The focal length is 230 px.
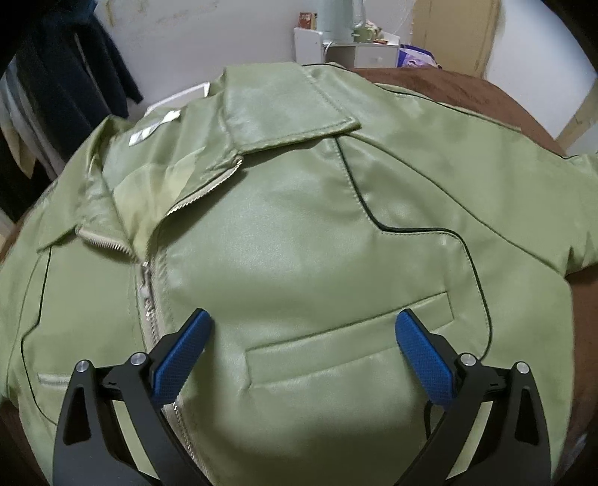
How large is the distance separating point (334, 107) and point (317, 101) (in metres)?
0.014

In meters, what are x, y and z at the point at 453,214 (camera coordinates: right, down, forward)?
(0.093, -0.020, 0.118)

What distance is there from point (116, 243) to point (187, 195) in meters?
0.060

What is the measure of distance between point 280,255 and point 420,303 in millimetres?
74

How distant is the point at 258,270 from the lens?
11.1 centimetres

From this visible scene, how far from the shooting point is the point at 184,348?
0.076 meters

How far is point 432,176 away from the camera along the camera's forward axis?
130 mm

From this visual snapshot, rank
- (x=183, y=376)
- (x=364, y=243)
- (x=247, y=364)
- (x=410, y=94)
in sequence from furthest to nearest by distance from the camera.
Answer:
(x=410, y=94) → (x=364, y=243) → (x=247, y=364) → (x=183, y=376)

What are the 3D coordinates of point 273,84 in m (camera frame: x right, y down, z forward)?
(-0.022, -0.133, 0.154)

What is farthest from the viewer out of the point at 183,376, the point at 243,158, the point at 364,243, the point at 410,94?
the point at 410,94

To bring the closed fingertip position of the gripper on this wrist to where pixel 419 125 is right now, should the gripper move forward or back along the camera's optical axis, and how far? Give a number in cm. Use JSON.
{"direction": "forward", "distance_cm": 2.3}

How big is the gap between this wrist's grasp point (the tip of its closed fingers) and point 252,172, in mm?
86

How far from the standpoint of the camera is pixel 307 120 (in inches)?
5.59

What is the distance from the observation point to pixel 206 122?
15.4cm

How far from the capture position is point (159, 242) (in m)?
0.118

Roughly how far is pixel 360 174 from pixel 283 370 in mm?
114

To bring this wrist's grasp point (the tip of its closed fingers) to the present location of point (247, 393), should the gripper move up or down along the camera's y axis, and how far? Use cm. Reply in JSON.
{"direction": "down", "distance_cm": 3.2}

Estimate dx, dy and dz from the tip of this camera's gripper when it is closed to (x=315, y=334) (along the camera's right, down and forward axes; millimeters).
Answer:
(7, 4, -33)

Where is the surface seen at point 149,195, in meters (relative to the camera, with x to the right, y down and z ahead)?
(-0.101, -0.035, 0.128)

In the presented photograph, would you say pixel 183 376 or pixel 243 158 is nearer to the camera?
pixel 183 376

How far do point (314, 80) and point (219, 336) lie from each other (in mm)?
197

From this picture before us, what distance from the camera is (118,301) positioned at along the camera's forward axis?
103mm

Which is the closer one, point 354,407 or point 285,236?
point 354,407

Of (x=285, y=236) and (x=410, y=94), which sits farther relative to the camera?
(x=410, y=94)

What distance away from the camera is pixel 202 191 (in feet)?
0.413

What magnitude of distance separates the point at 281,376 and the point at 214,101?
8.41 inches

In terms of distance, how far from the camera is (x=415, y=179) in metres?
0.128
